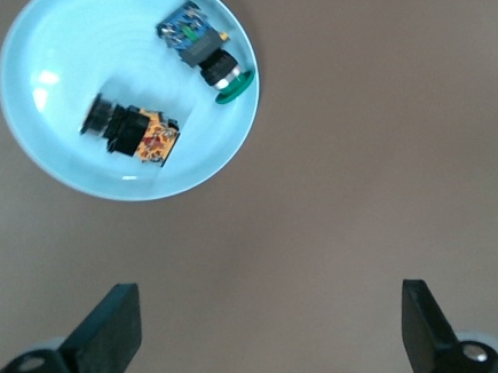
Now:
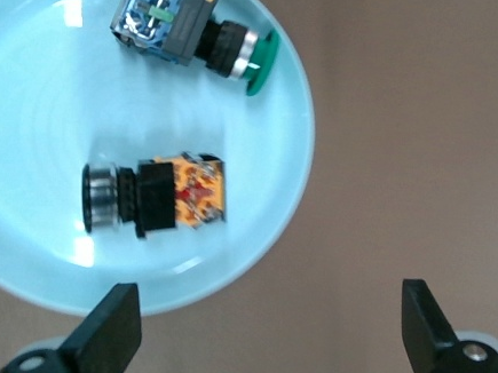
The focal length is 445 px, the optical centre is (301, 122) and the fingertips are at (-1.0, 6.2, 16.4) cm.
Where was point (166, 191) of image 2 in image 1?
[138, 133]
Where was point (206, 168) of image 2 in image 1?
[167, 132]
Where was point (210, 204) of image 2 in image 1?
[158, 152]
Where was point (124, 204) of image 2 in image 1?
[110, 128]
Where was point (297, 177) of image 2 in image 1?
[218, 161]
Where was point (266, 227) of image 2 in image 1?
[184, 180]
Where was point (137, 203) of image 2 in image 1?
[118, 131]
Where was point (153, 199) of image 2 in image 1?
[128, 134]
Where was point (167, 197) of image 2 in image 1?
[137, 137]
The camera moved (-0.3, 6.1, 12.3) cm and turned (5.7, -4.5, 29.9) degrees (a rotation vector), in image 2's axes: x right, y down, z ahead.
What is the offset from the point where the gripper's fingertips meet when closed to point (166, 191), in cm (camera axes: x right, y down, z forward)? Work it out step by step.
Same point in image 1: (138, 133)
Lens distortion: small
Without the rotation = (138, 133) rotated by (-5.7, 4.5, -29.9) degrees = (211, 245)
Shift in y = 245 − 191 = 54 px
Pixels from centre = 245 − 122 = 123 px
Depth = (focal length × move down − pixels from centre × move ahead) / shift = (445 × 6.1 − 123 × 12.3) / 54 = (2714.5 − 1512.9) / 54 = 1201.6 / 54 = 22.3 cm
Right of the camera = (x − centre x) × depth / focal length = (166 − 301) × 22.3 / 445 = -6.8 cm
Down from the camera = (y − centre y) × depth / focal length = (191 − 122) × 22.3 / 445 = 3.5 cm
Offset = (right, down, depth) − fingertips = (-6.8, 3.5, 22.3) − (-1.0, 6.2, 16.4) = (-5.8, -2.7, 5.9) cm
Between the fingers? no
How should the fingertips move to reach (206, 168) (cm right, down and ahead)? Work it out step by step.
Same point in image 1: (167, 132)
Lens distortion: small
Without the rotation = (167, 132) rotated by (-5.7, 4.5, -29.9) degrees = (235, 231)
Shift in y = 231 − 168 = 63 px
Pixels from centre = 231 − 122 = 109 px
Depth = (focal length × move down − pixels from centre × move ahead) / shift = (445 × 6.1 − 109 × 12.3) / 63 = (2714.5 − 1340.7) / 63 = 1373.8 / 63 = 21.8 cm
Right of the camera = (x − centre x) × depth / focal length = (206 − 301) × 21.8 / 445 = -4.7 cm
Down from the camera = (y − centre y) × depth / focal length = (168 − 122) × 21.8 / 445 = 2.3 cm
Offset = (right, down, depth) − fingertips = (-4.7, 2.3, 21.8) − (-1.0, 6.2, 16.4) = (-3.7, -3.9, 5.4) cm
Between the fingers? no
